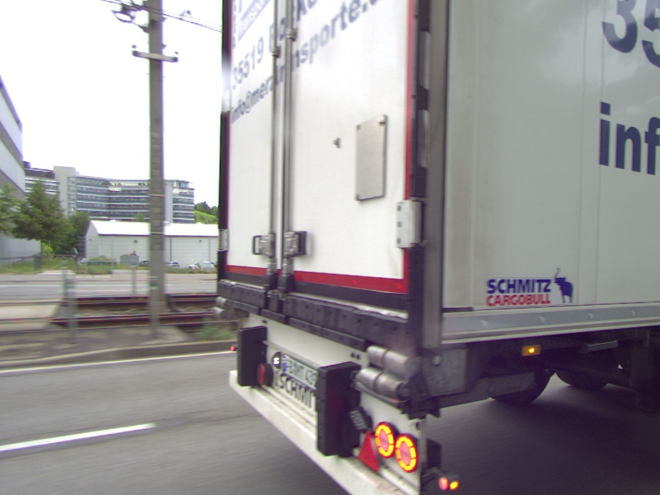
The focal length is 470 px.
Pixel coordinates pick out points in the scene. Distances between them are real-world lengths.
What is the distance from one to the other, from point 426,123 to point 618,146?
109cm

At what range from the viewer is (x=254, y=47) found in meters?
1.27

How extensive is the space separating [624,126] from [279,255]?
1.77 metres

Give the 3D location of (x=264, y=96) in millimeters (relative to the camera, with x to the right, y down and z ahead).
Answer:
(-177, -396, 1312)

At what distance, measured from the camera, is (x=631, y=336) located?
2.04 m

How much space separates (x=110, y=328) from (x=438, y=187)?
803cm

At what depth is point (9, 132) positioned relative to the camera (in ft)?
150

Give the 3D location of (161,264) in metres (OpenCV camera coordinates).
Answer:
(-0.36, 0.03, 1.04)

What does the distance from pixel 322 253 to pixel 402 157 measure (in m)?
0.39

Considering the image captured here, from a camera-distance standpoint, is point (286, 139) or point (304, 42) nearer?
point (304, 42)

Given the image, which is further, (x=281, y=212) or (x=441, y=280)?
(x=441, y=280)

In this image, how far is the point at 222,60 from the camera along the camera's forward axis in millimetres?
1308

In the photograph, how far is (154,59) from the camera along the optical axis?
3.39 feet

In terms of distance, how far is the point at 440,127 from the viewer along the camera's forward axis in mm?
1562

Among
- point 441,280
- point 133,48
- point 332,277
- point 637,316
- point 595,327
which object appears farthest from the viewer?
point 637,316

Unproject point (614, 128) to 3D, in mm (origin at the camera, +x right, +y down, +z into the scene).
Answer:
(1258, -506, 2038)

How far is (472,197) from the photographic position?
167cm

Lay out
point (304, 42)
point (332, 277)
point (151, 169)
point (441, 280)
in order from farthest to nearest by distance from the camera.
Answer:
1. point (441, 280)
2. point (332, 277)
3. point (304, 42)
4. point (151, 169)

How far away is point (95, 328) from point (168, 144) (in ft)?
26.3

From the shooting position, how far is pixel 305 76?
138 cm

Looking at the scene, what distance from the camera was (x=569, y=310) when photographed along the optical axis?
74.3 inches

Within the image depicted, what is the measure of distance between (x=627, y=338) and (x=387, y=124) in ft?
4.97

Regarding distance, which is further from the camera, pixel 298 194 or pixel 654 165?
pixel 654 165
